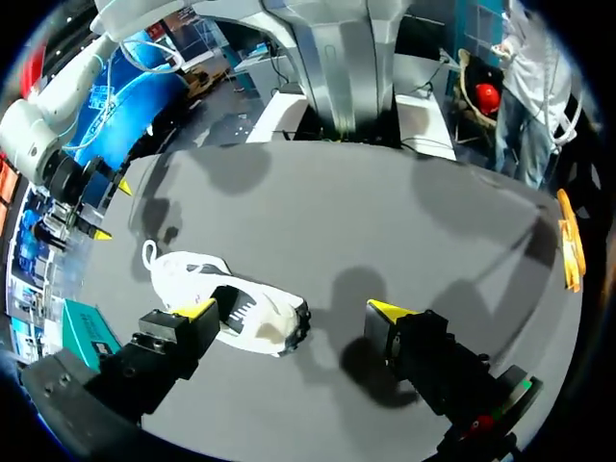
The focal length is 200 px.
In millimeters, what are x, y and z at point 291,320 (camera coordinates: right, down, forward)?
(-10, 101, 211)

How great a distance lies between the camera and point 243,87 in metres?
2.205

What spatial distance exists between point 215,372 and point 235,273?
0.178m

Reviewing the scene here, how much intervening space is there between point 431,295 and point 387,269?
0.078 metres

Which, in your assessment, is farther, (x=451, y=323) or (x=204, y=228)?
(x=204, y=228)

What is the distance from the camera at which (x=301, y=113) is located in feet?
2.605

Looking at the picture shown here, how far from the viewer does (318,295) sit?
0.273 m

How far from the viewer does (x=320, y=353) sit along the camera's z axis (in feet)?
0.782

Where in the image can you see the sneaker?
(227, 300)

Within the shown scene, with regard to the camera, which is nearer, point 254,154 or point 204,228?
point 204,228

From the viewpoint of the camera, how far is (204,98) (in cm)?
258.8

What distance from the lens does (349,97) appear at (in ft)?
1.741

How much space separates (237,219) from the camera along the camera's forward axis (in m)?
0.361

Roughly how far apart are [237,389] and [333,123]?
0.801 m

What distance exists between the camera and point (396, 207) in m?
0.295

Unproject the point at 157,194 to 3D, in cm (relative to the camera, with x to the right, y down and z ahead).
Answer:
(-40.8, -9.9, 47.6)

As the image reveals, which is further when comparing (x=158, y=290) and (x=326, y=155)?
(x=326, y=155)

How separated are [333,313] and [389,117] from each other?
2.467 feet
